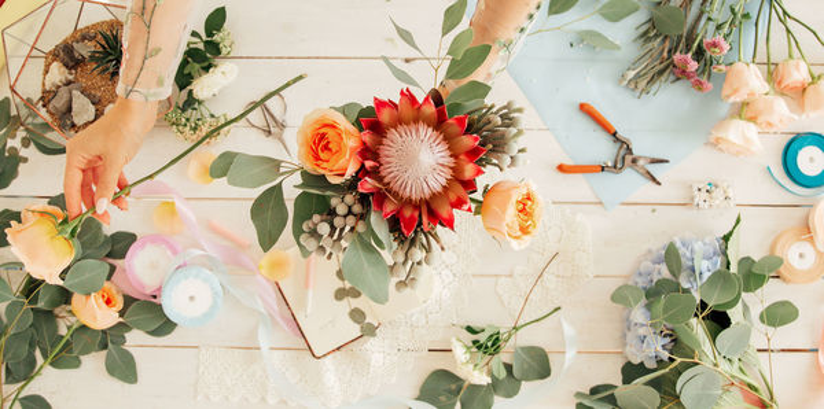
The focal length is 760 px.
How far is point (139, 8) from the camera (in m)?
0.88
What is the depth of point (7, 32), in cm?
109.3
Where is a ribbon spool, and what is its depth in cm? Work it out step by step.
Location: (192, 291)
Edge pixels: (187, 325), (198, 251)
Span in pixels = sqrt((198 - 187)**2 + (325 - 251)**2) = 75 px
Real span ~ 11.1 cm
Depth = focal length * real span / span in pixels = 760 * 11.1 / 75 = 112.5 cm
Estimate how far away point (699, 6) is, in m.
1.16
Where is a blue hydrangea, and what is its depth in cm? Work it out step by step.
Location: (655, 271)
Edge pixels: (629, 360), (699, 239)
Span in pixels = sqrt((699 - 629)**2 + (360 - 239)**2) = 140 px
Real span ~ 20.7 cm
Depth = focal length * real span / span in pixels = 760 * 20.7 / 140 = 112.4 cm
